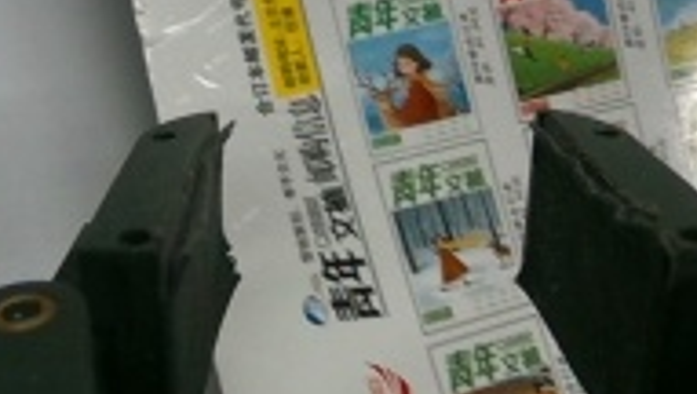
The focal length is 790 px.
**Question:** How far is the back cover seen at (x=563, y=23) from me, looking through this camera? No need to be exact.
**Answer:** 180 mm, roughly.

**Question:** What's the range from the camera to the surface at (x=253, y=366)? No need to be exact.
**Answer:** About 174 mm.

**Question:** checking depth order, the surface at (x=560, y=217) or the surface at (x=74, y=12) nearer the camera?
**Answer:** the surface at (x=560, y=217)

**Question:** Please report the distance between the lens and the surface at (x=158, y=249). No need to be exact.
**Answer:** It's about 73 mm away.

